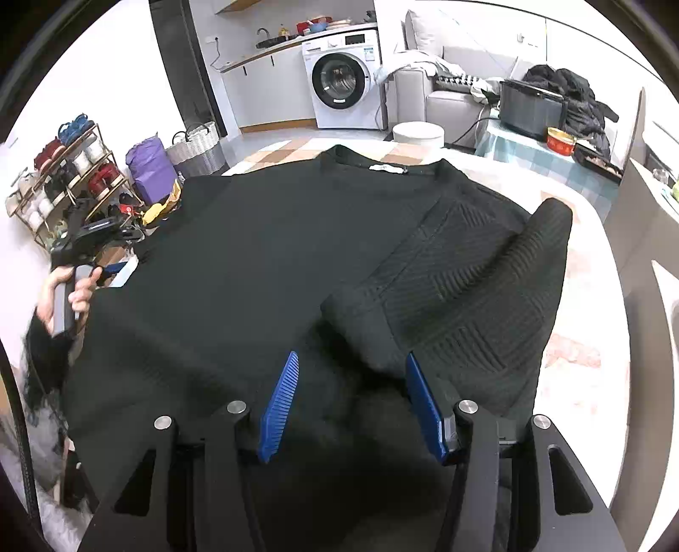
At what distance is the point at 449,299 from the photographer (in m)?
0.202

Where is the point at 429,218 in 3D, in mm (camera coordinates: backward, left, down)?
(-262, -88, -80)

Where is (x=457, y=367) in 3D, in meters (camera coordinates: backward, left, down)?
(-0.163, -0.076, 0.051)

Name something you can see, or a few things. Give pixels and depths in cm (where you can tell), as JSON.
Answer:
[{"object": "black box", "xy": [531, 110], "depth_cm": 63.2}, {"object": "table", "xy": [586, 271]}, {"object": "shoe rack", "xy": [64, 178]}, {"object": "black knit sweater", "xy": [276, 254], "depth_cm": 25.8}]

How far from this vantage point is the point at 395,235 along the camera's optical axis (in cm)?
25.4

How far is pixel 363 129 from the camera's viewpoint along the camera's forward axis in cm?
189.1

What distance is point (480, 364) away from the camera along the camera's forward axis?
0.530 feet

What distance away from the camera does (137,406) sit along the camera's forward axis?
7.02 inches

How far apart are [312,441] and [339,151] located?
408mm

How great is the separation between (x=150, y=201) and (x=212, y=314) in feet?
5.312

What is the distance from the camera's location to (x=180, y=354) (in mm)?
208

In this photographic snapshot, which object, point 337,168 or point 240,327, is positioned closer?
point 240,327

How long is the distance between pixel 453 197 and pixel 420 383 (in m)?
0.258

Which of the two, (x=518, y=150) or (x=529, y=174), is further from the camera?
(x=518, y=150)

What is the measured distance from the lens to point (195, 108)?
1965 mm

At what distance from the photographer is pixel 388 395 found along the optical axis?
0.541 feet

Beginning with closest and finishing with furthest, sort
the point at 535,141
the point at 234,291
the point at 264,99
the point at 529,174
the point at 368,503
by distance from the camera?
the point at 368,503 → the point at 234,291 → the point at 529,174 → the point at 535,141 → the point at 264,99

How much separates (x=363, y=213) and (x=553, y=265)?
0.203 m
